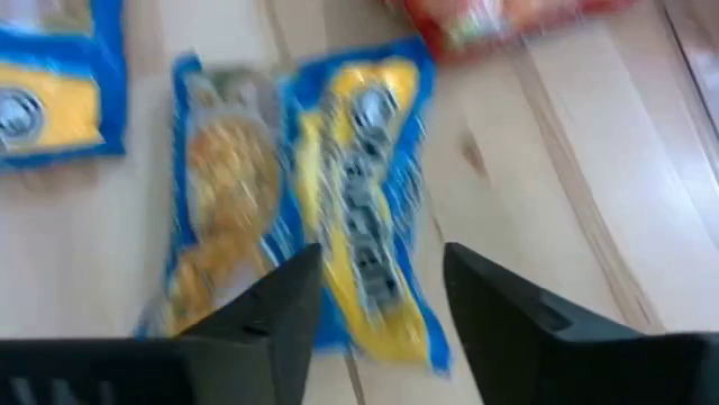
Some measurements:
What depth would a depth sensor at the camera report for pixel (x=302, y=323) in cm? Just the number.
8.1
What depth would a depth sensor at the camera report for pixel (x=680, y=313) in cm? Just the number.
16.3
What depth would a depth sensor at the camera report for pixel (x=424, y=237) in cm? Just the number.
16.8
What depth would a depth sensor at the camera report for pixel (x=631, y=83) in cm? Just the number.
18.6
